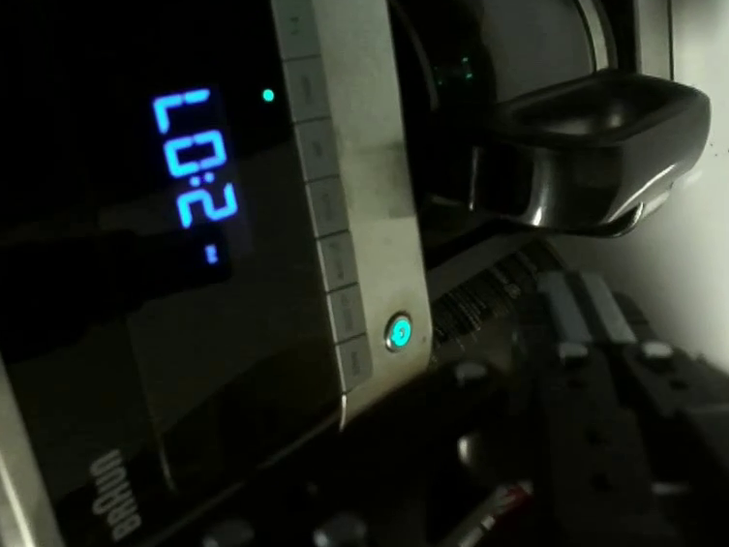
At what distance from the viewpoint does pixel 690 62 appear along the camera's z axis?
15.15 inches

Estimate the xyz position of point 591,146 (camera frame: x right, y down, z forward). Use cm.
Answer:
(7.4, -4.2, 22.6)

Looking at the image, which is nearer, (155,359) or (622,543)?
(622,543)

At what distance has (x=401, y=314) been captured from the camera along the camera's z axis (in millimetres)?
231

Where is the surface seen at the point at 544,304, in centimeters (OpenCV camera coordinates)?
(4.0, 0.7, 15.6)

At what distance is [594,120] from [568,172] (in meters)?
0.053

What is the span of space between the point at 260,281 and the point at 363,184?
4.4cm

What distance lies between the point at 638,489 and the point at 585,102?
227 millimetres

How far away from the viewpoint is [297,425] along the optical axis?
0.207 meters

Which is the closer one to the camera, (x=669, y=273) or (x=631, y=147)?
(x=631, y=147)

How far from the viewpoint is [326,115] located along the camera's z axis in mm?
194

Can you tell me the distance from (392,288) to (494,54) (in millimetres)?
115

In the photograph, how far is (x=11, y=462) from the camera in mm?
152

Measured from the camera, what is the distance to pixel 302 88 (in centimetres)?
18.8

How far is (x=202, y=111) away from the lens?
0.172 m

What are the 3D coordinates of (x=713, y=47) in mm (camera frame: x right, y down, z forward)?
(196, -127, 376)

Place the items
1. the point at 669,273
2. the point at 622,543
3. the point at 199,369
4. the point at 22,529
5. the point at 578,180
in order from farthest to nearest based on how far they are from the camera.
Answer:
the point at 669,273
the point at 578,180
the point at 199,369
the point at 22,529
the point at 622,543

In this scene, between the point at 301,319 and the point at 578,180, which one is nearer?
the point at 301,319

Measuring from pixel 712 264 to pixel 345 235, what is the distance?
30.9 cm

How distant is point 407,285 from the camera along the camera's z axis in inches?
9.09

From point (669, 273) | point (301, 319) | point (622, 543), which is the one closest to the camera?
point (622, 543)

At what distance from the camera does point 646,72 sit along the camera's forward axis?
1.137ft
